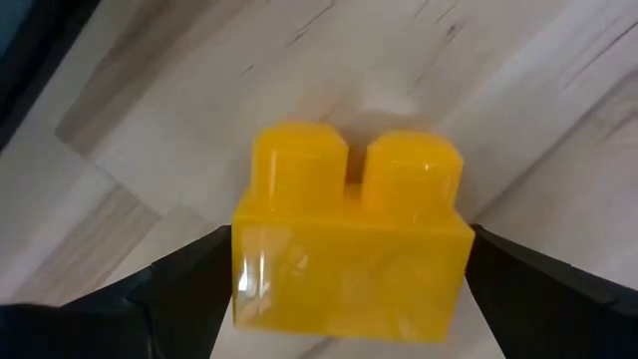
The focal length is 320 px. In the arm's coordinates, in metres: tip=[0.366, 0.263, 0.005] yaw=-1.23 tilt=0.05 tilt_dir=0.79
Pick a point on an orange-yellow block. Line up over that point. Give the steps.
Orange-yellow block: at (351, 250)
Where the gripper would land: (351, 239)
Gap right in the picture ≈ -0.002 m
Gap up in the picture ≈ 0.008 m (as if seen from straight overhead; perspective puts the point's pixel below the landing spot)
Picture right, in the arm's axes = (cos(yaw), sin(yaw)) = (cos(-1.23), sin(-1.23)) = (0.334, -0.942)
Picture up, in the arm's axes = (-sin(yaw), cos(yaw)) = (0.942, 0.334)
Move = gap right * picture right + gap up * picture up = -0.002 * (0.334, -0.942) + 0.008 * (0.942, 0.334) = (0.007, 0.005) m
Goal = tip + move = (0.366, 0.263) + (0.007, 0.005) = (0.373, 0.268) m
Distance to move = sqrt(0.007^2 + 0.005^2) = 0.009 m
Already lined up (within 0.02 m)? 0.009 < 0.02, so yes
